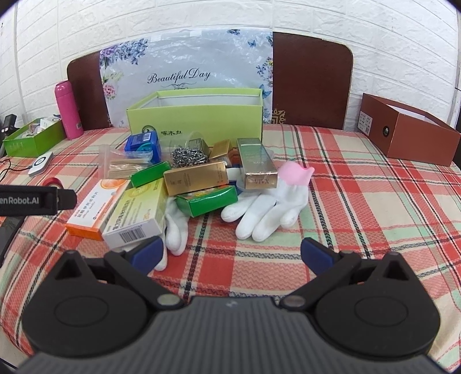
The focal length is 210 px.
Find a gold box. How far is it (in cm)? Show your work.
Pixel: (205, 175)
Edges: (165, 183), (226, 170)
Size in pixels = √((226 − 165)² + (183 − 170)²) = 62 px
Physical size ≈ 8.0 cm
Depth = focal length × physical size / size in pixels = 210 × 8.0 / 62 = 27.1 cm
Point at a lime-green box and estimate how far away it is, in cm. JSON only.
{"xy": [219, 113], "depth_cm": 37.5}
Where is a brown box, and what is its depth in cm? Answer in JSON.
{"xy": [404, 131], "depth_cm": 34.4}
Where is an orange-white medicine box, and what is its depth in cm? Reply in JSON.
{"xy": [88, 220], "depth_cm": 23.8}
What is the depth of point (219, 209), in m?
0.285
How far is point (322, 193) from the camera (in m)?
0.311
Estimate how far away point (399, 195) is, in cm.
29.7
